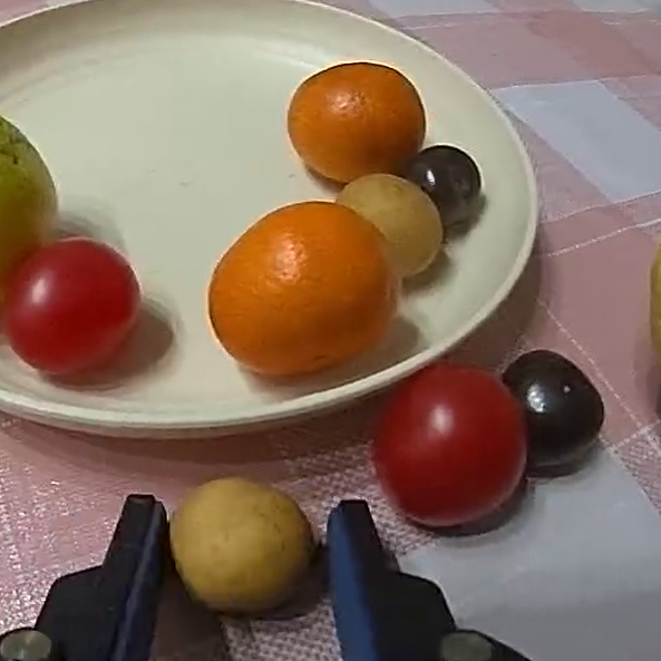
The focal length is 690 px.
Scanning the photo from its left edge to its right, does the centre come before or after the cream plate at (149, 101)?
Answer: after
If the orange at (304, 292) were pushed straight away from the small red tomato at (446, 448), which way would it move from the camera's view, right or left?
Answer: left
Turn the image a quarter turn counterclockwise. Which of the orange at (304, 292) or the small red tomato at (446, 448) would then be further left?
Answer: the orange
